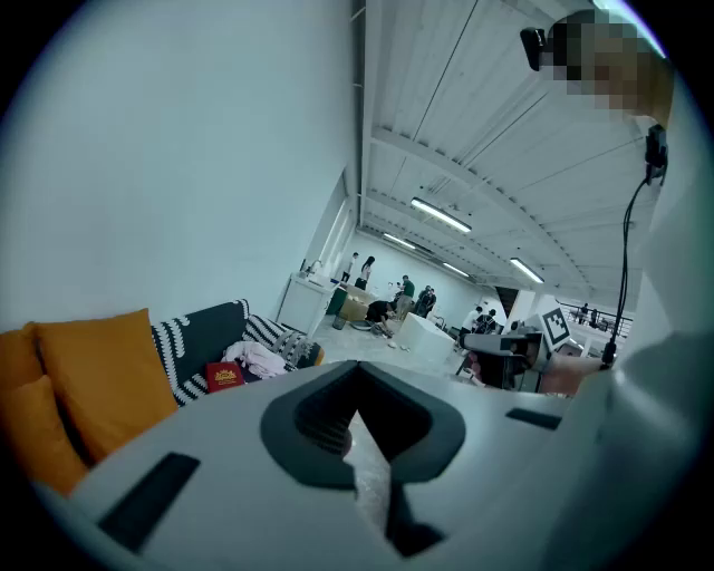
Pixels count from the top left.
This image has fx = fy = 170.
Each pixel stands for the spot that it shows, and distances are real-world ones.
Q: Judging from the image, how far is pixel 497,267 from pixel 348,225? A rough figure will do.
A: 450 cm
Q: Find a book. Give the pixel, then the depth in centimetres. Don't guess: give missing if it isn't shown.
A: 225,377, 62 cm
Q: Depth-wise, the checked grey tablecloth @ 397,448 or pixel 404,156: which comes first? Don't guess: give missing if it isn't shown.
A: missing
